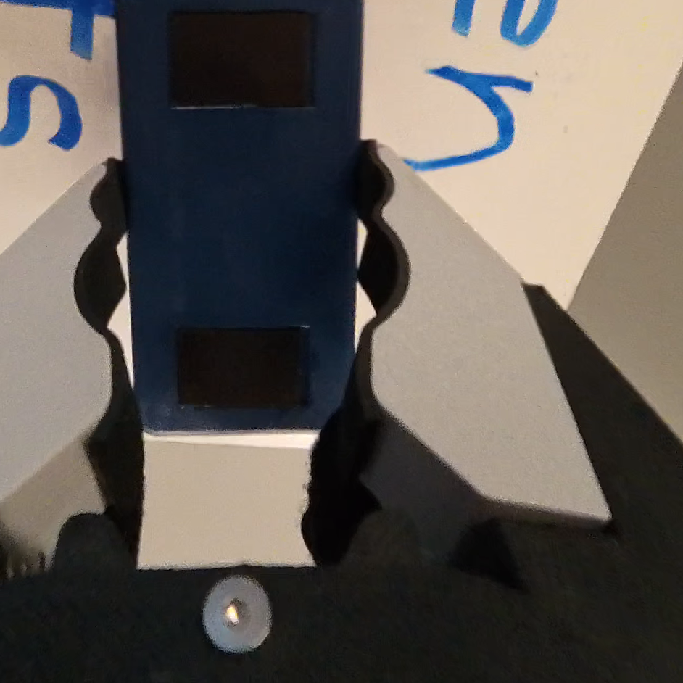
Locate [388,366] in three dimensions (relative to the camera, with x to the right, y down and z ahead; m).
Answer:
(0.005, 0.002, 0.083)

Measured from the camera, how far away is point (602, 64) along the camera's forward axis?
0.180 m

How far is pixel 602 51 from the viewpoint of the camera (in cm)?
17.7

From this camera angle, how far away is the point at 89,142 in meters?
0.151

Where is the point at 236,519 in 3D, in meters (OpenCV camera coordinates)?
(-0.047, 0.070, 0.261)

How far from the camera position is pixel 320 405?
15.3cm

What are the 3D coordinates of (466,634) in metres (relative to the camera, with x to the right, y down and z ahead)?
(0.009, 0.023, 0.058)

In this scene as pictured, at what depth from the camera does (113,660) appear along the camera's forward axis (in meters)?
0.052

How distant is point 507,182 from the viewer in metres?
0.196

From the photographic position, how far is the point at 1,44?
129 millimetres

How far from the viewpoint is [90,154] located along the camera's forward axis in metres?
0.153

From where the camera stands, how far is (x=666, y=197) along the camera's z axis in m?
0.217
